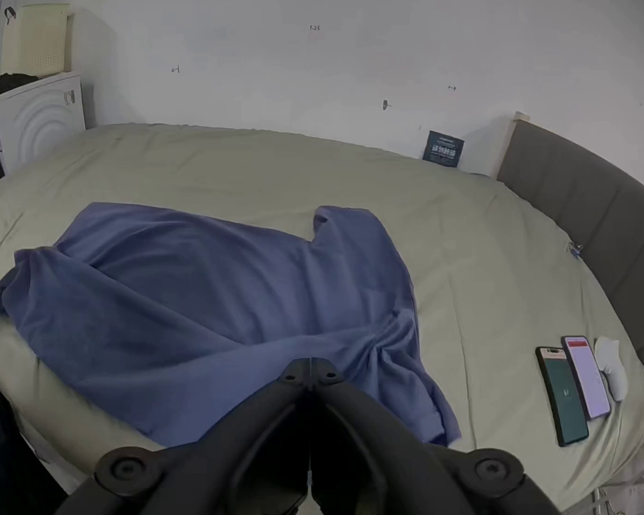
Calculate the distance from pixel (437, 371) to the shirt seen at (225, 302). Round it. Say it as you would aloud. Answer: twenty-six centimetres
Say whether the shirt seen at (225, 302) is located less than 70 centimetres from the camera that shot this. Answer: yes
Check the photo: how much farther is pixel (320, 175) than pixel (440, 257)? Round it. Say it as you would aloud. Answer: twenty centimetres
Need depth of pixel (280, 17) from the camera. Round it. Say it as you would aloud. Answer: seventy-eight centimetres
